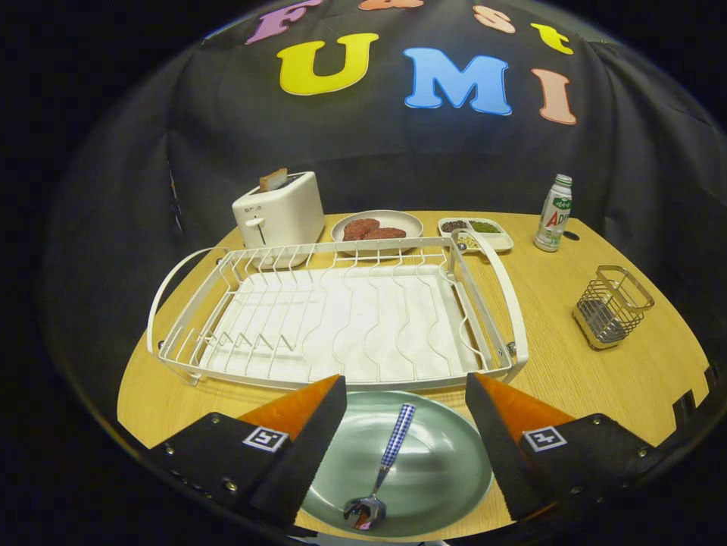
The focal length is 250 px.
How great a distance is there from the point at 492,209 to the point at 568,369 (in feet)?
2.277

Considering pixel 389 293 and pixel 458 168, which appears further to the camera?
pixel 458 168

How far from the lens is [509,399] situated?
90 millimetres

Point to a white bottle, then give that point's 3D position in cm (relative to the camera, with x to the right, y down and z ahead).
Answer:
(553,213), at (37.8, -14.8, 38.3)

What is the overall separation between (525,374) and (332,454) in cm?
23.9

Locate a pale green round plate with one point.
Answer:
[444,470]

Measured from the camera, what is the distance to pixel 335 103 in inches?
22.83

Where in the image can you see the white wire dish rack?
(345, 318)

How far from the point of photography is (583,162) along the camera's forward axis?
563 millimetres

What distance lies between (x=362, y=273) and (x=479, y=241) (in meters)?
0.226

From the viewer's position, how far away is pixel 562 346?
0.238 m

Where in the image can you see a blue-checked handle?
[398,437]

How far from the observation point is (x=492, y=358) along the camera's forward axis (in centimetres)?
25.4

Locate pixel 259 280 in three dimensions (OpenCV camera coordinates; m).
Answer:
(-0.199, 0.015, 0.443)

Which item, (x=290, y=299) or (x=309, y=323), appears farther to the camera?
(x=290, y=299)

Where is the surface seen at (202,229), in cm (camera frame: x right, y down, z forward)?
(-61.8, -18.9, 77.9)

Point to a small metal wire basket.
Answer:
(611, 305)

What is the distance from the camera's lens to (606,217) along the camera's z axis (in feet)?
1.979

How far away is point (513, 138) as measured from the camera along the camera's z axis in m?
0.595

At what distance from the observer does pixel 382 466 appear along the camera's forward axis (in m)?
0.157

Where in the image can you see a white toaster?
(279, 214)

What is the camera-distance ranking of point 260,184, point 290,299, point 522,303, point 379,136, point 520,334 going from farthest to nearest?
1. point 379,136
2. point 260,184
3. point 290,299
4. point 522,303
5. point 520,334

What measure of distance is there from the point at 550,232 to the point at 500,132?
0.472 meters
